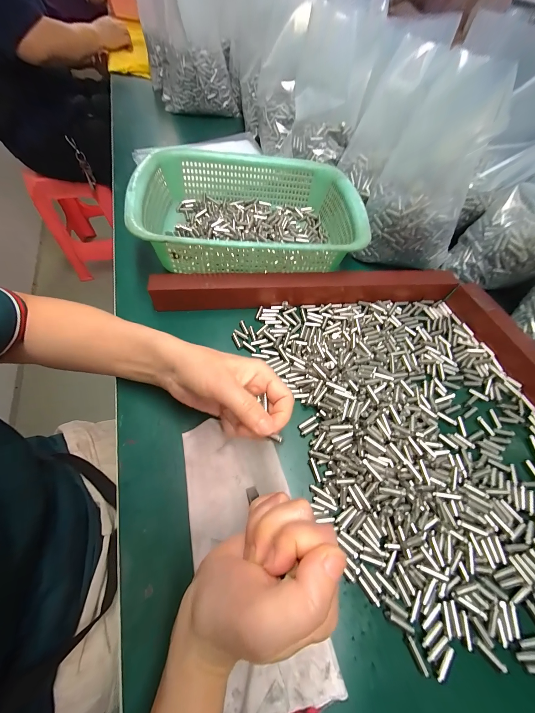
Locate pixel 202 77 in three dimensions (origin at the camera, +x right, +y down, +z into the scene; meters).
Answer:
(-0.145, -0.623, 0.566)

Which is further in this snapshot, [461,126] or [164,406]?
[461,126]

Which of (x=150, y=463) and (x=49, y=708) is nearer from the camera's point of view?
(x=150, y=463)

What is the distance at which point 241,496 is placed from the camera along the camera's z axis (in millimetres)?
223

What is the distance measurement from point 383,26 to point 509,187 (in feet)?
0.899

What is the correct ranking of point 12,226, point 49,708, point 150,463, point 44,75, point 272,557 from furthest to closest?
point 12,226, point 44,75, point 49,708, point 150,463, point 272,557

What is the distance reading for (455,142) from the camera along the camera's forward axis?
0.303 m

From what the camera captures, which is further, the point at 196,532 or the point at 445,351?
the point at 445,351

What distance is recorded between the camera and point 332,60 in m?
0.384

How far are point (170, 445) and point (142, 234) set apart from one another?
0.220 meters

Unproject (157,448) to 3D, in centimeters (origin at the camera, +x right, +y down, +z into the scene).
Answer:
(-10.3, 8.6, 23.8)

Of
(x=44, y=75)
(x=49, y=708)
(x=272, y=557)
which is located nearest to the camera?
(x=272, y=557)

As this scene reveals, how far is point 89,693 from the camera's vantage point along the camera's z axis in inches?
10.28

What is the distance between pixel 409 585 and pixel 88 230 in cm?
193.0

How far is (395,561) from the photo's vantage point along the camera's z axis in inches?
8.12

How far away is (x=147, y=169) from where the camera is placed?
34.3cm

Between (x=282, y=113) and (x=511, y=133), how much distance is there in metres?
0.376

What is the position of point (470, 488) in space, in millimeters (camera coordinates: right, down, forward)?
(189, 122, 235)

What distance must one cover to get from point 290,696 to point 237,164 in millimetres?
575

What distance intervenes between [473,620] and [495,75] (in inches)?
18.64

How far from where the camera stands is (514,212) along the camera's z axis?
12.99 inches

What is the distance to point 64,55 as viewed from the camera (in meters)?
0.739

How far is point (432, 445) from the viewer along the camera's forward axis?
25.1 centimetres
